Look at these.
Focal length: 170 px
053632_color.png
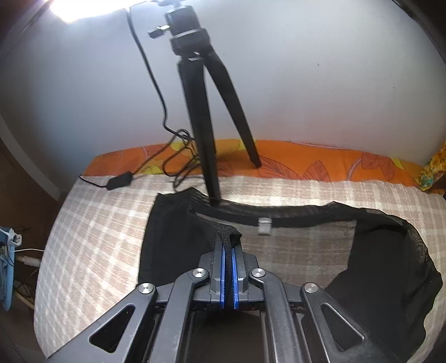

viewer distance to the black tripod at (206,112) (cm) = 11.2
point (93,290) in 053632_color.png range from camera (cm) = 17.8
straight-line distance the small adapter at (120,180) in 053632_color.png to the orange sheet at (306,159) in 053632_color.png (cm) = 31.2
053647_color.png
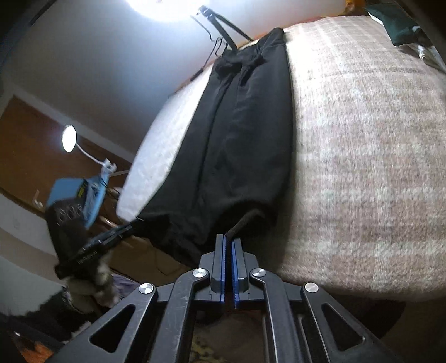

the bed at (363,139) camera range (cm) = 11.5
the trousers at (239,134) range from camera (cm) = 17.6
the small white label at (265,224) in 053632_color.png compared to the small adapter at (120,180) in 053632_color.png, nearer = small white label
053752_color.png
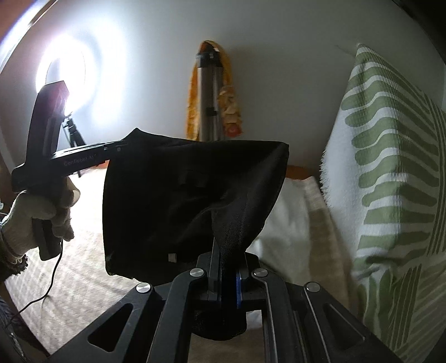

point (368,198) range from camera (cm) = 25.9
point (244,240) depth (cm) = 9.9
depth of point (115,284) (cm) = 20.7
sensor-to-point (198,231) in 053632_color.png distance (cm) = 18.5
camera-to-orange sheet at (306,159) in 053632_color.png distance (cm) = 21.8
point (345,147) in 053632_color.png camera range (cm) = 19.4
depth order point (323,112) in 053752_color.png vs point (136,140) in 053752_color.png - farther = point (323,112) in 053752_color.png
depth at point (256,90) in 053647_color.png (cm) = 20.4
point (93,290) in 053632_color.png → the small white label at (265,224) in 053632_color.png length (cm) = 27.5
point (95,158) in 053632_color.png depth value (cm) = 35.5
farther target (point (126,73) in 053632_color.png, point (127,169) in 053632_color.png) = point (127,169) in 053632_color.png
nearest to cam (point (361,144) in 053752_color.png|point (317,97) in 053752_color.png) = point (361,144) in 053752_color.png
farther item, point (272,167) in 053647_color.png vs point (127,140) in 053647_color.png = point (127,140) in 053647_color.png
